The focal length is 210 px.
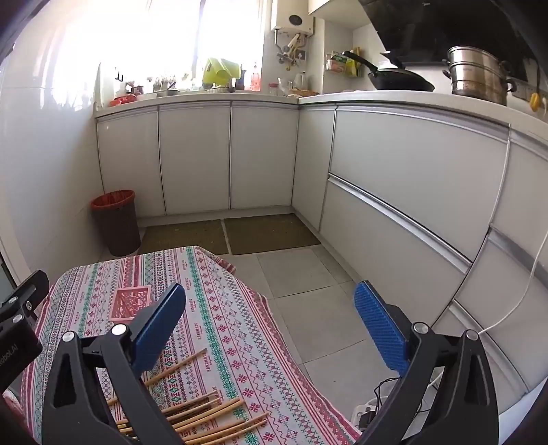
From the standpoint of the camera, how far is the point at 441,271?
42.0 centimetres

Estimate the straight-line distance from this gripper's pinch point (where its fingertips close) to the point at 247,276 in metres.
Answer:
0.81

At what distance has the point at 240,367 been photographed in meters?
0.30

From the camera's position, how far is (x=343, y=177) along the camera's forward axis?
0.84 m

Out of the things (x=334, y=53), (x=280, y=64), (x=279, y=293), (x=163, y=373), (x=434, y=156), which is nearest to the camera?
(x=163, y=373)

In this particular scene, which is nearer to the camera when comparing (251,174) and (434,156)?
(434,156)

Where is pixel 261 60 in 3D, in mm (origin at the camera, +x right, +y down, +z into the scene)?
(-78, -1355, 1337)

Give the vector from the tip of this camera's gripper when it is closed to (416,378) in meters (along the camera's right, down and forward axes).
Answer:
(0.043, 0.010, -0.090)

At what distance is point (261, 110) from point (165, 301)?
3.952 feet

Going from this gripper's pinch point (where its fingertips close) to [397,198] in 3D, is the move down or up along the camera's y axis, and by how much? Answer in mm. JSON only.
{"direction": "up", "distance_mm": 124}

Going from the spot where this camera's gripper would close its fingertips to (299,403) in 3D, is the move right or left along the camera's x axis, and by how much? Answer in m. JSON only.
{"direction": "right", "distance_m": 0.045}

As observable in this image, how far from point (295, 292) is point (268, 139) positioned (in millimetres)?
854

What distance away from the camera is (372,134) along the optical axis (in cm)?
62.9

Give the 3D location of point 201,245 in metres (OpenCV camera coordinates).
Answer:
(-0.366, 0.104, 1.084)

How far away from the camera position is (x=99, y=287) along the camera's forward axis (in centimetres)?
40.5

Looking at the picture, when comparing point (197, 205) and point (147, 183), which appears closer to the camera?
point (147, 183)

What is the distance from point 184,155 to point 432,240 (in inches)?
46.81

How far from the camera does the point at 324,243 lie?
1.12 m

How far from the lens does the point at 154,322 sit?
2.75 inches

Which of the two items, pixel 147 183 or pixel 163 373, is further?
pixel 147 183

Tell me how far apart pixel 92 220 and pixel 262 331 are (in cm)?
107.4

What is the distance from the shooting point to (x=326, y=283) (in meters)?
0.89

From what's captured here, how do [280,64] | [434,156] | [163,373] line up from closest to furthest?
1. [163,373]
2. [434,156]
3. [280,64]

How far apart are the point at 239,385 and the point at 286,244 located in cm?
90.1

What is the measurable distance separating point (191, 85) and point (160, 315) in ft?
6.04

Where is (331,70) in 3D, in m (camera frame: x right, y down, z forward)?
(0.443, -1.142, 1.193)

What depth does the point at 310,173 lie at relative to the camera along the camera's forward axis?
1114mm
